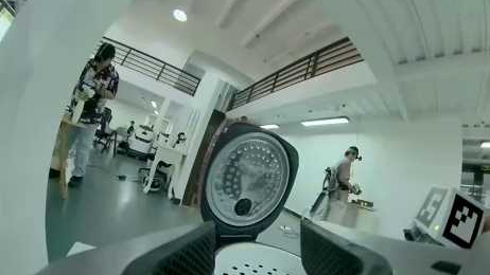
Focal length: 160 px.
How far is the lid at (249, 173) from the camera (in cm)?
37.1
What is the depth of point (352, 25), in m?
1.196
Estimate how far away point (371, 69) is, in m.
1.582
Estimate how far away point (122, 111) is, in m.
5.008
